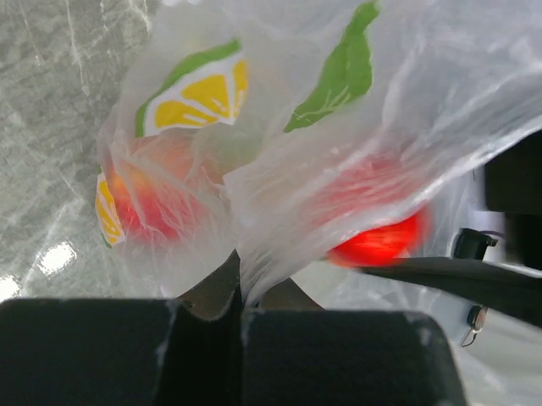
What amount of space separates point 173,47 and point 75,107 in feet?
0.325

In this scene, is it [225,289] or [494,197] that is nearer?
[225,289]

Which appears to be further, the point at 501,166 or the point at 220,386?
the point at 501,166

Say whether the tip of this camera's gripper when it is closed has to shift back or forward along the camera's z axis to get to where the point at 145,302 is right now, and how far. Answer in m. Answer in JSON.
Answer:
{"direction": "back", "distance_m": 0.115}

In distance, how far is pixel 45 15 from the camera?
0.240 meters

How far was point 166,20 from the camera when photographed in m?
0.291

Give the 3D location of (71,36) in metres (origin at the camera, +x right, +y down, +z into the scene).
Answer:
(-0.152, -0.130, 0.252)

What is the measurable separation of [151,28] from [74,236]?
0.191 metres

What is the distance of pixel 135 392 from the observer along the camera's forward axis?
2.9 cm

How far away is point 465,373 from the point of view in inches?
38.01

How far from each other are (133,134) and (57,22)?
9.7 centimetres

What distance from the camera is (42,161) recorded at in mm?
256

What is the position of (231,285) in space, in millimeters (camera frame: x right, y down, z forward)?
(-10, 22, 91)

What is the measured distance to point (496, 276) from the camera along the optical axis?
0.150 meters

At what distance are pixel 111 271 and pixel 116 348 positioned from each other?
30.5 centimetres

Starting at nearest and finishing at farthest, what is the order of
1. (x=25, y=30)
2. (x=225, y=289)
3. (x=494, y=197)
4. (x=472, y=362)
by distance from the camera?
(x=225, y=289) < (x=494, y=197) < (x=25, y=30) < (x=472, y=362)

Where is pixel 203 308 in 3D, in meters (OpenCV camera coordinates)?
(-0.015, 0.023, 0.074)

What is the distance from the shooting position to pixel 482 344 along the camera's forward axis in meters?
1.004

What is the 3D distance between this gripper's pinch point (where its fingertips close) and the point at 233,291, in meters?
0.063

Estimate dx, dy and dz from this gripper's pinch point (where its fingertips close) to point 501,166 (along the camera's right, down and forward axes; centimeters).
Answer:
(13.1, -3.9, 2.8)

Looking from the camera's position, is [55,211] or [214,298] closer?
[214,298]

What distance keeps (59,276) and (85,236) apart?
3.9 cm

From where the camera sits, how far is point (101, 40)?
26.5 centimetres

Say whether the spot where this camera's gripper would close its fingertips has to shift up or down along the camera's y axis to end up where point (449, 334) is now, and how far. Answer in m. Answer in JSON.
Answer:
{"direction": "down", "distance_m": 0.324}

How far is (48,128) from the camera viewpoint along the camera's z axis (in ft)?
0.834

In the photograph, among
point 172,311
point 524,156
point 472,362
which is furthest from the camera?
point 472,362
